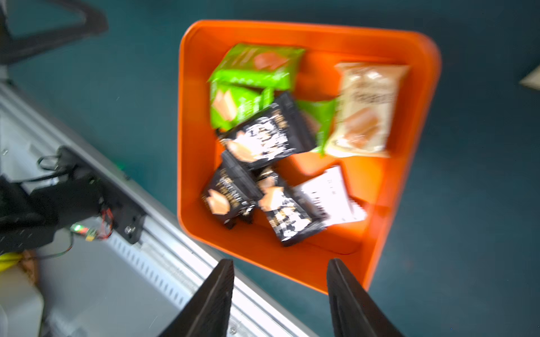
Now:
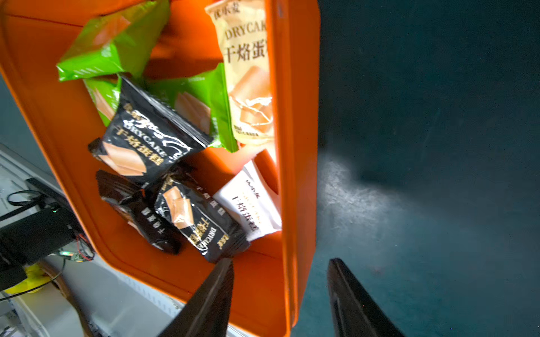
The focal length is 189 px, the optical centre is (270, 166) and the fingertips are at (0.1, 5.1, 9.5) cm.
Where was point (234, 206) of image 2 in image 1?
[311, 198]
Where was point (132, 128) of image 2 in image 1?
[270, 127]
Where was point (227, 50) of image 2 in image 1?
[352, 93]
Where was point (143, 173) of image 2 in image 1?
[256, 160]
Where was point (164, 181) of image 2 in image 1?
[262, 171]
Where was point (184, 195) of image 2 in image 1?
[277, 184]
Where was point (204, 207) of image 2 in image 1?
[291, 196]
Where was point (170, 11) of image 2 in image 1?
[305, 57]
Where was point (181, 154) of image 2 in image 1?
[293, 152]
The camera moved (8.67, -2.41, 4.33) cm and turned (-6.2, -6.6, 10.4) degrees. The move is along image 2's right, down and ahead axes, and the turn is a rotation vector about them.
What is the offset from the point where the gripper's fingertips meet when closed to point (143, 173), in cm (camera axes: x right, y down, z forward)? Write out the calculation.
In image 1: (256, 160)
Lens distortion: small
Corrected for the turn = (256, 160) rotated by (6.2, 6.6, -10.4) degrees = (275, 140)
Disparity in x = 275 - 143 = 132 px
Pixels from centre = 275 - 270 = 5 px
Depth = (focal length · move right - pixels from centre · move ahead) / disparity = (189 · 8.67 - 5 · 4.33) / 132 = (1638.63 - 21.65) / 132 = 1616.98 / 132 = 12.2 cm
Right of the camera = (x - centre x) · depth / focal length = (143 - 270) · 12.2 / 189 = -8.2 cm
Down from the camera = (y - centre y) · depth / focal length = (173 - 166) · 12.2 / 189 = 0.5 cm
From the fingertips = (right, down, depth) - fingertips = (-8.2, 0.5, 12.2) - (0.1, 5.1, 9.5) = (-8.3, -4.6, 2.7) cm
If I closed now, would that point be between the fingertips? no
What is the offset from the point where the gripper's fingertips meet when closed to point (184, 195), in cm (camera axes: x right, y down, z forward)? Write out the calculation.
In image 1: (277, 184)
Lens distortion: small
Corrected for the turn = (277, 184) rotated by (6.2, 6.6, -10.4) degrees = (300, 160)
Disparity in x = 300 - 184 = 116 px
Pixels from centre = 300 - 270 = 30 px
Depth = (focal length · move right - pixels from centre · move ahead) / disparity = (189 · 8.67 - 30 · 4.33) / 116 = (1638.63 - 129.9) / 116 = 1508.73 / 116 = 13.0 cm
Right of the camera = (x - centre x) · depth / focal length = (184 - 270) · 13.0 / 189 = -5.9 cm
Down from the camera = (y - centre y) · depth / focal length = (195 - 166) · 13.0 / 189 = 2.0 cm
From the fingertips = (right, down, depth) - fingertips = (-5.9, 2.0, 13.0) - (0.1, 5.1, 9.5) = (-6.0, -3.1, 3.5) cm
If I closed now, would that point be between the fingertips? no
